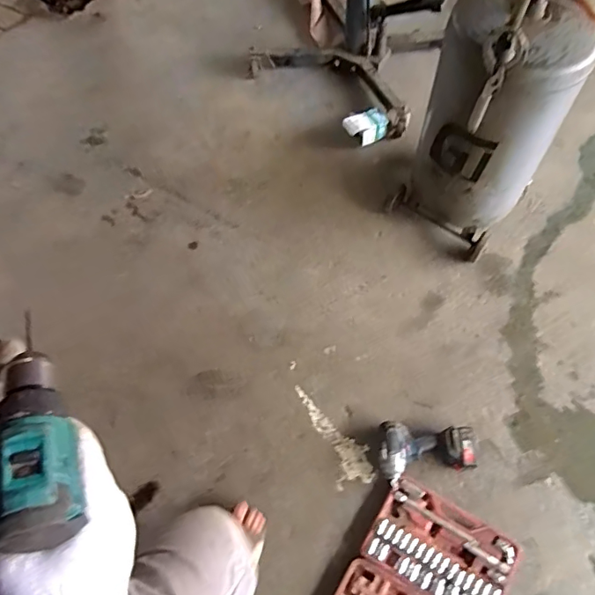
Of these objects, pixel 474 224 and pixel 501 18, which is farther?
pixel 474 224

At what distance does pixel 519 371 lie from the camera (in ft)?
4.840

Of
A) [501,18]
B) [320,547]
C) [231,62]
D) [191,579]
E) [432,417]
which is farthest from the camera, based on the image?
[231,62]

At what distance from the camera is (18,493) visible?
11.93 inches

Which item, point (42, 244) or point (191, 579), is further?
point (42, 244)

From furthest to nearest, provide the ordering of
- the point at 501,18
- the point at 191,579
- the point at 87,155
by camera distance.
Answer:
the point at 87,155 → the point at 501,18 → the point at 191,579

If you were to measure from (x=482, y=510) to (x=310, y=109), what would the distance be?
1578mm

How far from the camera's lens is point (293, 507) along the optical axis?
134.5cm

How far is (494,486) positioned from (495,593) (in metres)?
0.272

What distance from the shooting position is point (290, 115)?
78.72 inches

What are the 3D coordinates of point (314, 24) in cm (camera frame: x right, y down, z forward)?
(8.5, -120.6, 226.3)

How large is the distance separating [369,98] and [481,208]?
2.512ft

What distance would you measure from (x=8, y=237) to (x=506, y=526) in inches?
71.43

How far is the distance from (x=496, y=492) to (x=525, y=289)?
0.687 metres

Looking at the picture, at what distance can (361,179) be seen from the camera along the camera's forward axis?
5.939 feet

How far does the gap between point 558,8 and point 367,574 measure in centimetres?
146.8

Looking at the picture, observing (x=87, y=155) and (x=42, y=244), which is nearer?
(x=42, y=244)

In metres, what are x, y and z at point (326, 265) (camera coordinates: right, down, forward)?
(0.103, -0.107, 1.689)

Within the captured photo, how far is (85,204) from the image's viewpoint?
184.6cm

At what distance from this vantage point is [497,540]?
1.228m

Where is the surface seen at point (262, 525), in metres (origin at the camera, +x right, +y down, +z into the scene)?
(-0.088, 0.593, 1.251)

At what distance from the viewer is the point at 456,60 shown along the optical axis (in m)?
1.328

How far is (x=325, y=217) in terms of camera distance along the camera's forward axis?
69.77 inches
